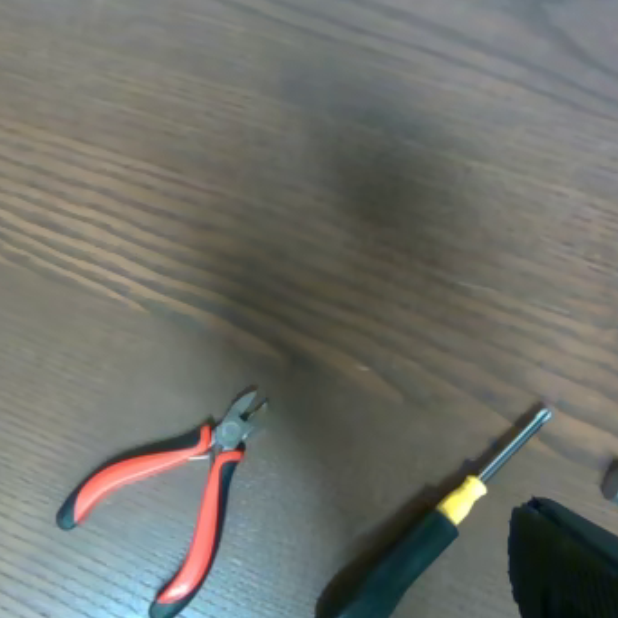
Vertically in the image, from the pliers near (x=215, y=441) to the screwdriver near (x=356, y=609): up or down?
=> Down
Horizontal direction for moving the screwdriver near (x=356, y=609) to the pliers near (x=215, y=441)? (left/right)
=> Left
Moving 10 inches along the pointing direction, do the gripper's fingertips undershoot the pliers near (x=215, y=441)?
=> No
